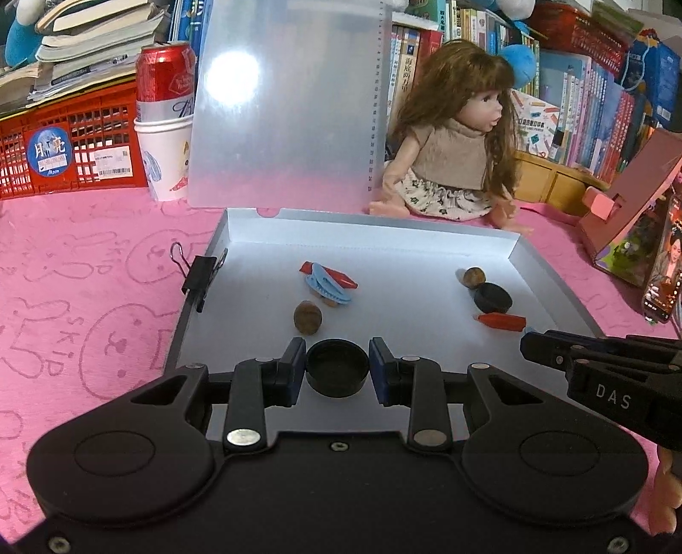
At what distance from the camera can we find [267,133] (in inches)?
12.79

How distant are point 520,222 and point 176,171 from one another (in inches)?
18.71

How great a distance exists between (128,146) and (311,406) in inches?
15.23

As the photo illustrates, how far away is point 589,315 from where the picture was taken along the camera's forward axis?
0.680ft

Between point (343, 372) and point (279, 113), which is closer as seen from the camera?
point (343, 372)

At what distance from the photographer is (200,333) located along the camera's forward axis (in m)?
0.18

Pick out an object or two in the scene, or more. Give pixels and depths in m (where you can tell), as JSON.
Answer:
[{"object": "doll", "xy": [451, 141], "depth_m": 0.346}, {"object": "black round cap", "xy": [337, 370], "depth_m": 0.153}, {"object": "pink carton", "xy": [630, 200]}, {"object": "black binder clip", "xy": [200, 277], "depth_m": 0.185}, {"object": "red crate", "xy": [64, 149]}, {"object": "phone", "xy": [663, 277]}]

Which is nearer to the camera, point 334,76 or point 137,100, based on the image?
point 137,100

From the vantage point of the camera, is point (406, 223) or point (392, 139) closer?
point (406, 223)

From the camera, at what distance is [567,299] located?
0.23m

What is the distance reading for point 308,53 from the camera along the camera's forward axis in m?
0.31

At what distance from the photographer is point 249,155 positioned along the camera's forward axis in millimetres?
324

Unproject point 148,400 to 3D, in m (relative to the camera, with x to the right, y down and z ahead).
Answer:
(-0.052, 0.036, 0.070)

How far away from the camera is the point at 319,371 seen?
0.497 ft

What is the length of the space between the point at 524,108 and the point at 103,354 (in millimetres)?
592

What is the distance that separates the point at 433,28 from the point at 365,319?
39.4 centimetres

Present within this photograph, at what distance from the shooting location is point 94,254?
23.6 cm

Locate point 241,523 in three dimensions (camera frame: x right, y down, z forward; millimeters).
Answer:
(-16, 41, 37)
